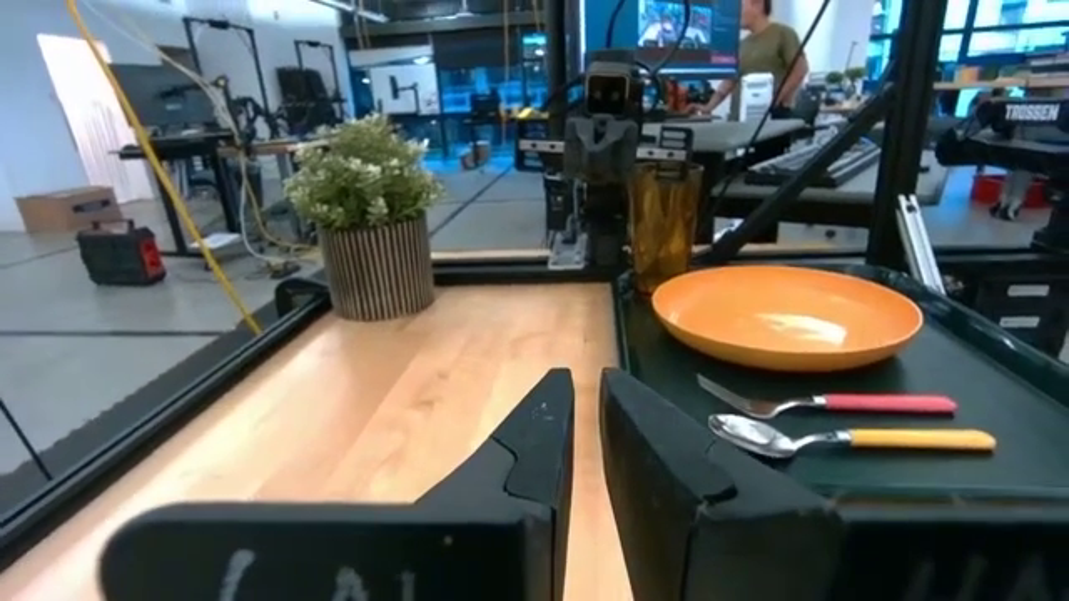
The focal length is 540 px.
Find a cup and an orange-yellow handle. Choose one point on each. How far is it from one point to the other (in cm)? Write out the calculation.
Cup: at (662, 197), depth ≈ 60.8 cm
Orange-yellow handle: at (874, 439), depth ≈ 36.9 cm
Gap across the image ≈ 23.3 cm
Depth gap = 60.8 − 36.9 = 23.9 cm
Straight-line distance = √(gap across the image² + depth gap²) = √(23.3² + 23.9²) = 33.4 cm
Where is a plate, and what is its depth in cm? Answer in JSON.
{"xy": [777, 318], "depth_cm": 58.6}
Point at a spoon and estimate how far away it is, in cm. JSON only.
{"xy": [747, 433], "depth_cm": 37.5}
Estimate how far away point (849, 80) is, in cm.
426.7
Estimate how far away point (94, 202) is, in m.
5.010
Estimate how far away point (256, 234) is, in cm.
436.5
